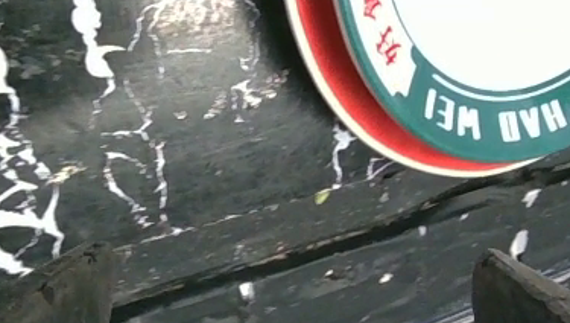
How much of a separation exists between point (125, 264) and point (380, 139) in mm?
113

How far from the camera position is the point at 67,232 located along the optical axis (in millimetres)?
247

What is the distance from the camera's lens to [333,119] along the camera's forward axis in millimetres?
280

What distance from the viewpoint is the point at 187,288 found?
28.3 cm

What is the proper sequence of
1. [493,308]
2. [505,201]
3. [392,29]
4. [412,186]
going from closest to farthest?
[493,308], [392,29], [412,186], [505,201]

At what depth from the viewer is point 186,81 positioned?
0.24m

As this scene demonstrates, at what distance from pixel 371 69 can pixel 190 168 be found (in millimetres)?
82

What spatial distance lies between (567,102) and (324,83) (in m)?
0.12

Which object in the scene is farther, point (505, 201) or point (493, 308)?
point (505, 201)

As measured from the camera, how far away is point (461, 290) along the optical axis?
36.4cm

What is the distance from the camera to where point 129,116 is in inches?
9.47

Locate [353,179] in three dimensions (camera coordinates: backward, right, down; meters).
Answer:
(-0.297, 0.031, 0.008)

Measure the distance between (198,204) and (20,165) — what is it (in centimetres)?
7.0

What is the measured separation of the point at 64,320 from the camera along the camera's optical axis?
0.398ft

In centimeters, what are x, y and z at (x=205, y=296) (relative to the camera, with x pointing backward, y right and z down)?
(-28.9, -3.5, 5.9)

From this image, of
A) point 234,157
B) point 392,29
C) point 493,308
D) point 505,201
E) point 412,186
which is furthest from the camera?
point 505,201

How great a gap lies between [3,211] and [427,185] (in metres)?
0.20

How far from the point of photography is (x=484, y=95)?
268mm

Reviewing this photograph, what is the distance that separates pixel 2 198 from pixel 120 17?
0.248ft

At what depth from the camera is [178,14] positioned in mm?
235

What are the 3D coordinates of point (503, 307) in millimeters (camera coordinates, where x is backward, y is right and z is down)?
(-126, 43, 28)

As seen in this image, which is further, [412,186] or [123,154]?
[412,186]

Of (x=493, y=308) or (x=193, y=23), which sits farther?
(x=193, y=23)
